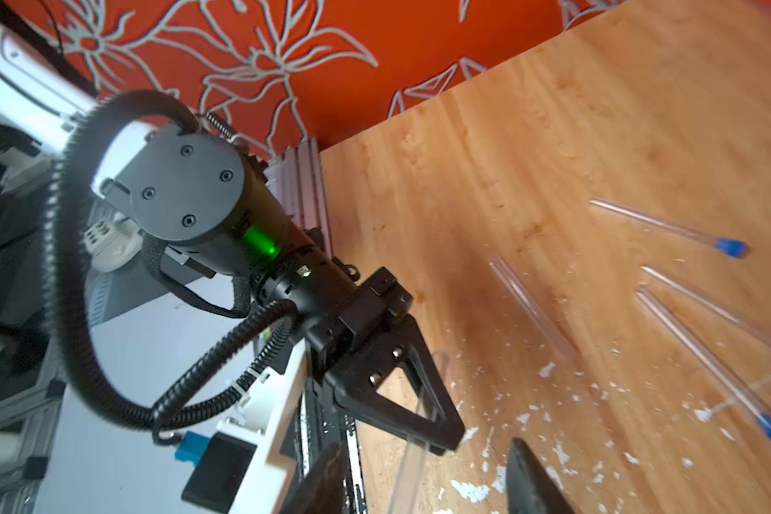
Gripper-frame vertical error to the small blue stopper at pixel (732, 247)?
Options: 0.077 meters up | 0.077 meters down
0.077 meters down
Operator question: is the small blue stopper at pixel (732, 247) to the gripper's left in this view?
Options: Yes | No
No
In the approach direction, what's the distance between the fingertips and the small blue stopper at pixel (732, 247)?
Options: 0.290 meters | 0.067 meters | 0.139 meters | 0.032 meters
0.290 meters
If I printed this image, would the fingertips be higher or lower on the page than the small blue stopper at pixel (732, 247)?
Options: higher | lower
lower
